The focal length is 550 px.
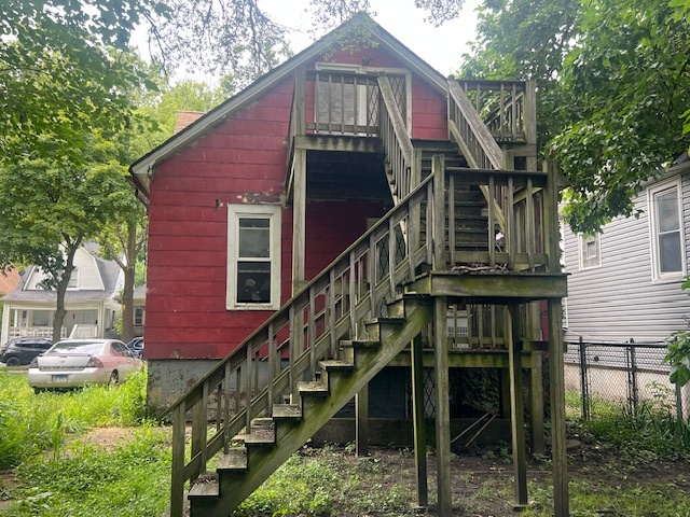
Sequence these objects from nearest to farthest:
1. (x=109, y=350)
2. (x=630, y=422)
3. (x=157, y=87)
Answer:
(x=157, y=87) → (x=630, y=422) → (x=109, y=350)

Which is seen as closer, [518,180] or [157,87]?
[518,180]

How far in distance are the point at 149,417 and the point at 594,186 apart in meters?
8.63

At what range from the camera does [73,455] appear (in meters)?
7.17

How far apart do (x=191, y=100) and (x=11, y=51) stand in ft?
84.4

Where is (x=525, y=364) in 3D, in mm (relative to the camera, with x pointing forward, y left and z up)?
(7504, -2468, -1451)

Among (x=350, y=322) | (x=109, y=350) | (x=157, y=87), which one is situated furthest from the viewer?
(x=109, y=350)

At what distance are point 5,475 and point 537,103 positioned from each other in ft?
32.9

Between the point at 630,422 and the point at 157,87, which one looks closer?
the point at 157,87

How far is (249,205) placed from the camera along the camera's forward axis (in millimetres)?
10320

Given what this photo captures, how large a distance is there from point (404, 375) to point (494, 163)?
13.9 ft

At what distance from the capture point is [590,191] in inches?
369

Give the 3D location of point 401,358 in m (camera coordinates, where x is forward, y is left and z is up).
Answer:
(7.64, -0.79, -1.39)

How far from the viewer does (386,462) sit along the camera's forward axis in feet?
24.2

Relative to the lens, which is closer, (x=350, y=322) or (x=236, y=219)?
(x=350, y=322)

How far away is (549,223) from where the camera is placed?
507 centimetres

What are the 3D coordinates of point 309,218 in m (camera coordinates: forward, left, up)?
(10.49, 0.67, 0.77)

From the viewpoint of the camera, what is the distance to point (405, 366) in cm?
834

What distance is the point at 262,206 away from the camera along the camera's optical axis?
10344 millimetres

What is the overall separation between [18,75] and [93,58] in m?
1.52

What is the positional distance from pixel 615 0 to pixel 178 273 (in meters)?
7.96

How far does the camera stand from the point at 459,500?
5.79 meters

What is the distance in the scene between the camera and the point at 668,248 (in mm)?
11336
